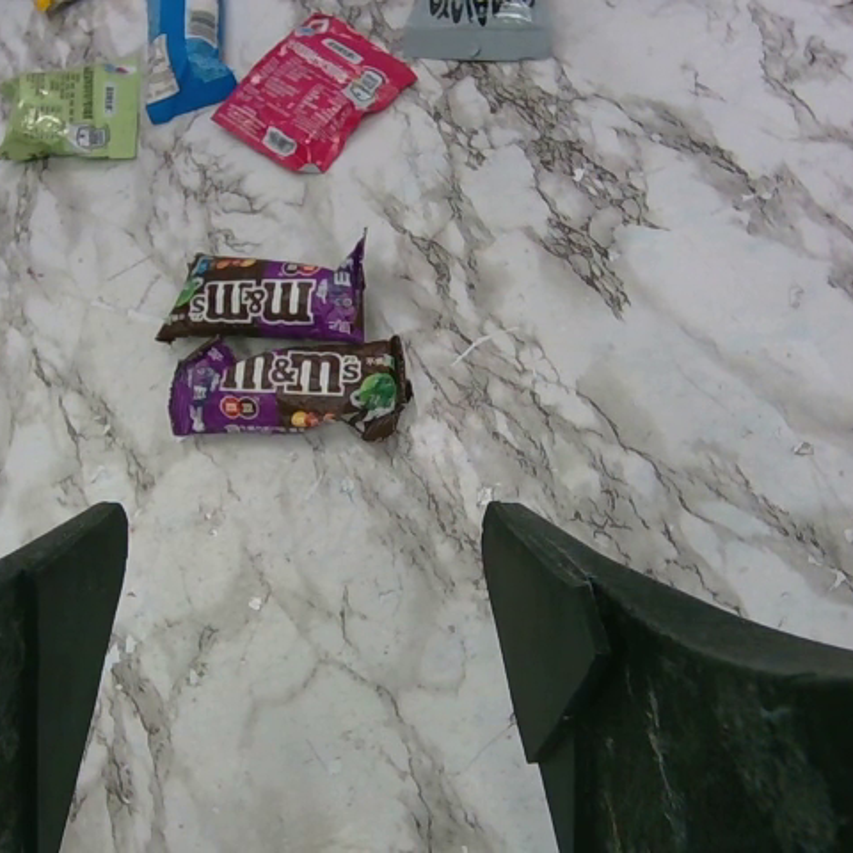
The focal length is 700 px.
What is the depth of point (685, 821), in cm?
7.1
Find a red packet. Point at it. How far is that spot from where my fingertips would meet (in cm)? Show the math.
Where the fingertips would meet: pixel (303, 515), depth ≈ 14.9 cm
Red packet: pixel (326, 79), depth ≈ 43.6 cm
Forward = object depth − fingertip depth = 43.6 − 14.9 = 28.7 cm
Right of the fingertips ≈ 0.1 cm
Down from the fingertips ≈ -23.8 cm
Total distance = √(forward² + right² + down²) = √(28.7² + 0.1² + (-23.8)²) = 37.3 cm
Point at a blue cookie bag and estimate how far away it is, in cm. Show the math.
Position in the image: (187, 75)
Edges: (148, 62), (221, 62)
Size in the image = 221 − 148 = 73 px
Physical size ≈ 4.8 cm
Distance from the camera = focal length × physical size / size in the image = 700 × 4.8 / 73 = 46.0 cm
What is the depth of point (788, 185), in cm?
36.2
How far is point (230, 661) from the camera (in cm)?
33.7
